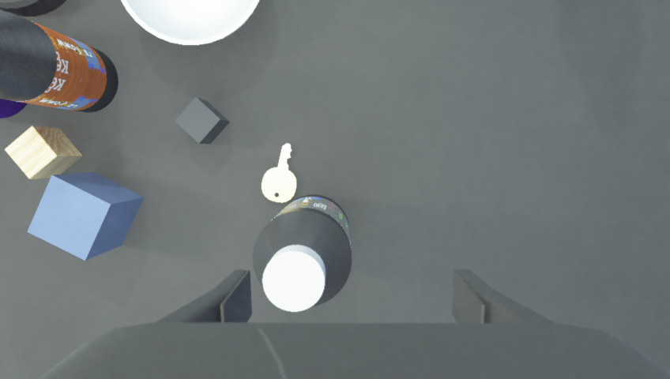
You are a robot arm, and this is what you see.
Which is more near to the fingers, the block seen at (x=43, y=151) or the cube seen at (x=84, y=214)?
the cube

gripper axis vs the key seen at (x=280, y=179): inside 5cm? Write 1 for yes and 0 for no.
0

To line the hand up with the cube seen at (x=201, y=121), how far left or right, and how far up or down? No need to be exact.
11cm left / 7cm up

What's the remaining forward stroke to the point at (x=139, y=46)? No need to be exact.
16cm

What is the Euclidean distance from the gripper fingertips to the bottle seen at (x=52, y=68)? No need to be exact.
23cm

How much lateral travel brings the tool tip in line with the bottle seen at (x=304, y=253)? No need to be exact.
2cm left

